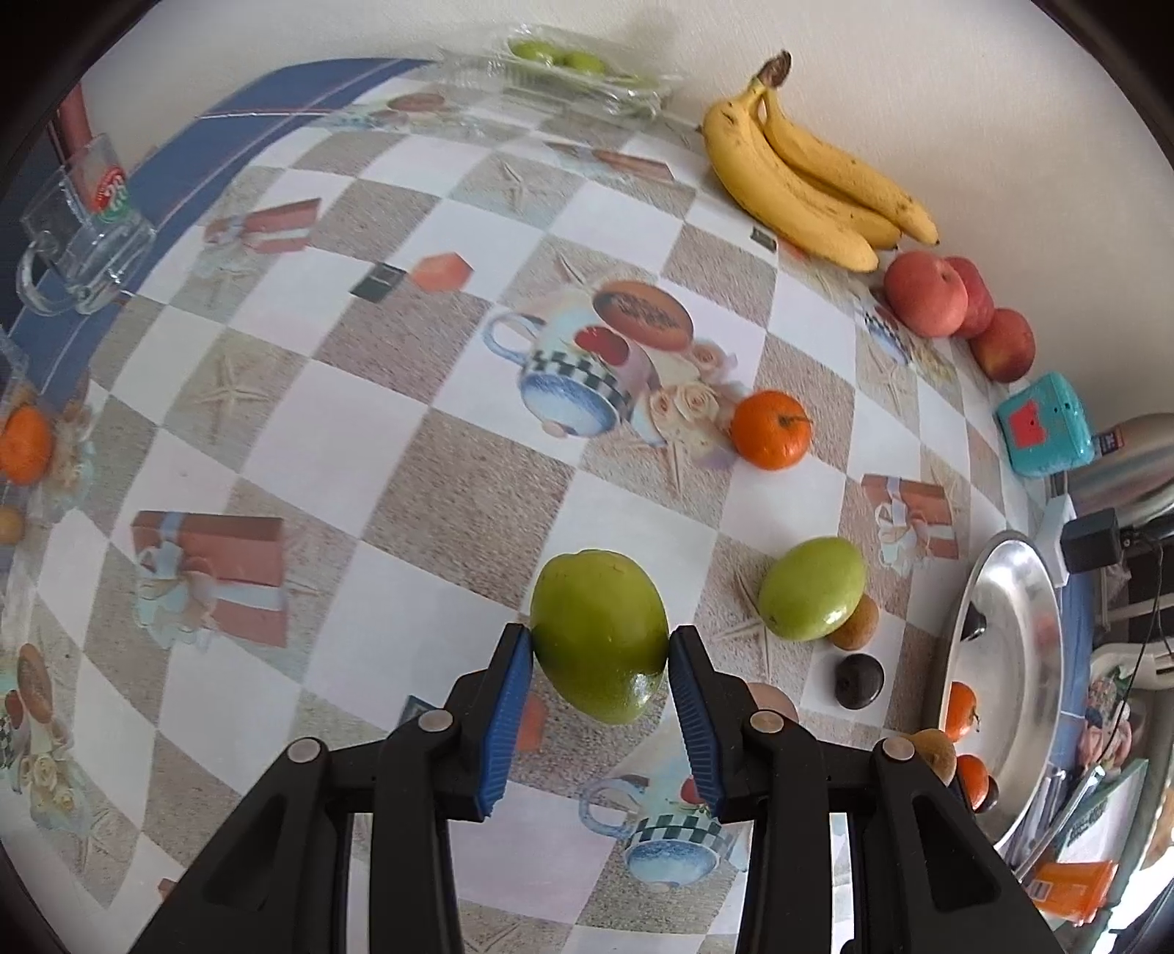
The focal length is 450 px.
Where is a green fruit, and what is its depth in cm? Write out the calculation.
Location: (599, 635)
Endpoints: (535, 653), (667, 620)
Span in the image = √((667 − 535)² + (653 − 620)²) = 136 px
Real span ≈ 3.6 cm
Depth = focal length × real span ÷ span in the image = 450 × 3.6 ÷ 136 = 11.9 cm
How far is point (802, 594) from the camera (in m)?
0.155
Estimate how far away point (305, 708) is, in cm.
13.0
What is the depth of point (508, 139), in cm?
22.5
